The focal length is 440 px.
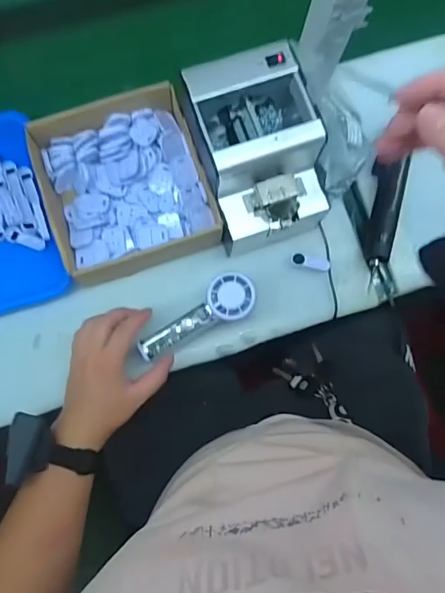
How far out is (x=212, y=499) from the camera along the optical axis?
14.77 inches

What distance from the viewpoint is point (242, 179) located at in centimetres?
49.5

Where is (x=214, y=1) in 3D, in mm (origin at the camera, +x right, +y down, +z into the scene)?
(-17, -616, 921)

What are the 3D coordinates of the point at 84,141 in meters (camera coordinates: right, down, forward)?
(-0.176, -0.199, 0.565)

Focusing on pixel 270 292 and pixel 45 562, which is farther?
pixel 270 292

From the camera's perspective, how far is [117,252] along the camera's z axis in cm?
55.8

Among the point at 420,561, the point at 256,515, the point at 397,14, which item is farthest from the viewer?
the point at 397,14

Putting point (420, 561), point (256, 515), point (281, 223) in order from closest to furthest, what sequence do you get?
point (420, 561), point (256, 515), point (281, 223)

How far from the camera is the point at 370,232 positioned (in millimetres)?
580

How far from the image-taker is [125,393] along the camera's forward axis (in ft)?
1.620

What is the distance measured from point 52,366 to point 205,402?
0.215 meters

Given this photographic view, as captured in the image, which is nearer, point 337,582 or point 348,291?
point 337,582

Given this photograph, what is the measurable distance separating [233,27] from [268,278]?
2.206 ft

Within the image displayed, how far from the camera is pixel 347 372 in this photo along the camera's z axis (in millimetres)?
708

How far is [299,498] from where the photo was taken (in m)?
0.352

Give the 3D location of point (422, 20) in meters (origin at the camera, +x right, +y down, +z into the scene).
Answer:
(0.381, -0.526, 0.840)

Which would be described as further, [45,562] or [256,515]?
[45,562]

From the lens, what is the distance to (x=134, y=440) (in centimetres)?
58.9

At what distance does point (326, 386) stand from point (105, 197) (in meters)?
0.402

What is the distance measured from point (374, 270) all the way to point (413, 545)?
0.374m

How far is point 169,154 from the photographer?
22.15 inches

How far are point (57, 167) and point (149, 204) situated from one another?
121 millimetres

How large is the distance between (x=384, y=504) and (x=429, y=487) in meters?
0.046
